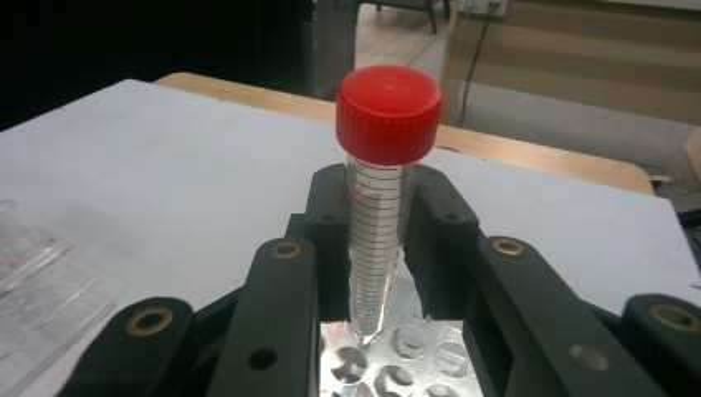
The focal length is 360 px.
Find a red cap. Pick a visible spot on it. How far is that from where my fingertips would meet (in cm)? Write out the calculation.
Where the fingertips would meet: at (378, 219), depth: about 11.2 cm
Red cap: at (387, 98), depth: about 6.2 cm
Ahead = object depth - fingertip depth = 6.2 - 11.2 = -5.0 cm
Right of the fingertips: about -0.2 cm
Down from the fingertips: about -2.4 cm
Straight-line distance = sqrt(ahead^2 + right^2 + down^2) = sqrt((-5.0)^2 + (-0.2)^2 + (-2.4)^2) = 5.5 cm
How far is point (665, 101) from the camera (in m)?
1.26
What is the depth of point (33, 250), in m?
0.23
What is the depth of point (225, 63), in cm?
149.4
